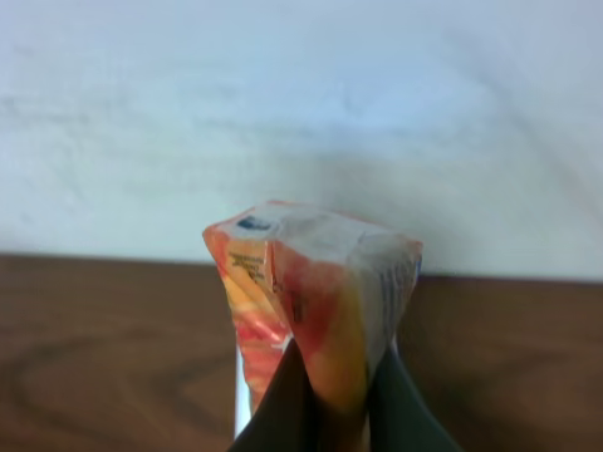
Which is the closer of the two, the point at (161, 107) or the point at (377, 340)? Format: JSON
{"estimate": "point at (377, 340)"}

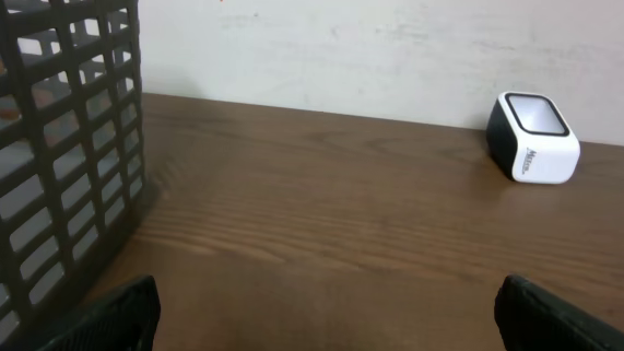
Which is the closer of the two, the point at (614, 330) or the point at (596, 1)? Format: JSON
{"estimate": "point at (614, 330)"}

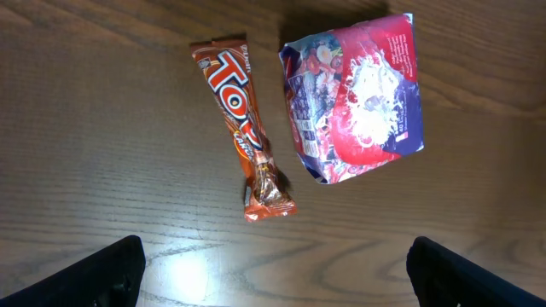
Which is the closer of the two, the point at (252, 102) or the point at (365, 292)? Format: JSON
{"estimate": "point at (252, 102)"}

